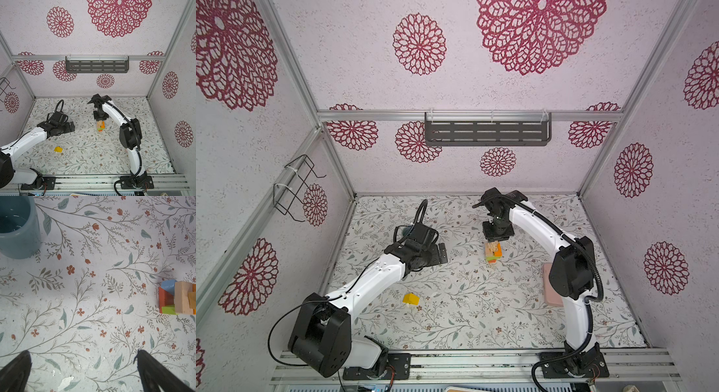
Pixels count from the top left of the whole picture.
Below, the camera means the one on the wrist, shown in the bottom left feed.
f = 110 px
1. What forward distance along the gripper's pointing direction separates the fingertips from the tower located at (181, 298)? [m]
The tower located at (181, 298): 0.122 m.
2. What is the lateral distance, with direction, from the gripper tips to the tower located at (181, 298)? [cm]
It's 18.6 cm right.
